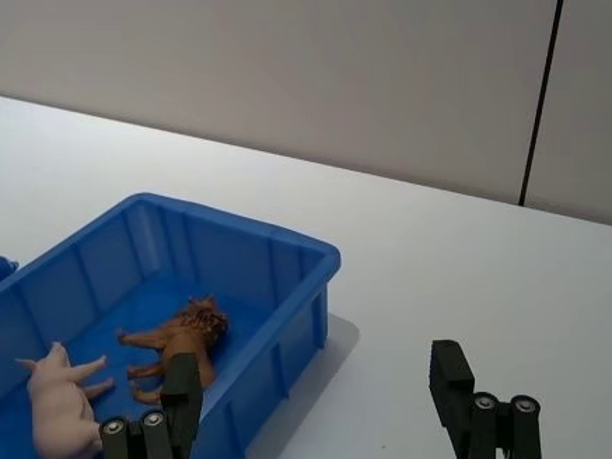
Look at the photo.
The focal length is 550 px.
The straight-line distance between the spot at (311, 441) and the pig at pixel (65, 407) is 14 centimetres.
Relative to the camera, the spot at (311, 441) sits at a depth of 32 centimetres.
The distance from the camera to the pig at pixel (65, 407) is 31 centimetres.
In the comparison between the spot at (468, 72) and the spot at (258, 107), the closer to the camera is the spot at (468, 72).
Straight-line distance, the spot at (468, 72) to the spot at (409, 165): 11 centimetres.
The spot at (52, 381) and the spot at (296, 129) are 36 centimetres apart.
